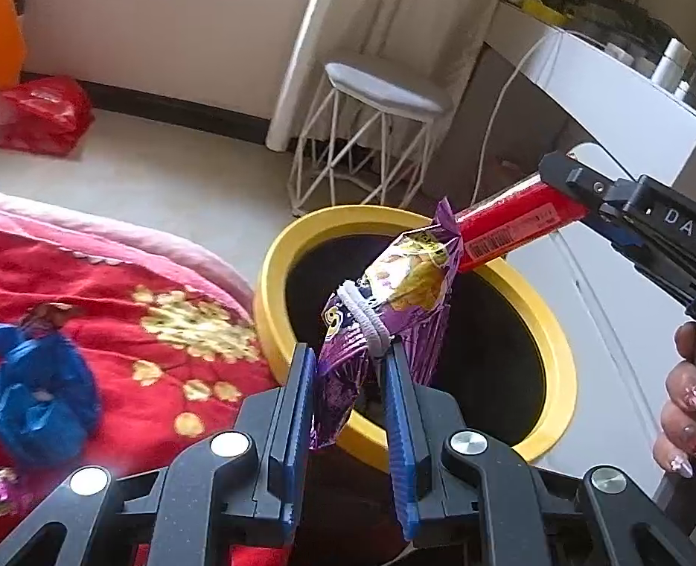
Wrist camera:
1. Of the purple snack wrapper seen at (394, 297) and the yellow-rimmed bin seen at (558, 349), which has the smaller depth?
The purple snack wrapper is closer to the camera.
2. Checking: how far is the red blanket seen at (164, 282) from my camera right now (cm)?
I'd estimate 30.7 centimeters.
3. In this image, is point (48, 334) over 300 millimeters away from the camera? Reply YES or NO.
NO
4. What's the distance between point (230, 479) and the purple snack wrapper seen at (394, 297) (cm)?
It's about 6.6 centimeters.
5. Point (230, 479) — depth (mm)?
Its depth is about 74 millimeters.
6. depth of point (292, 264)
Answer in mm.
I'd say 347 millimeters.
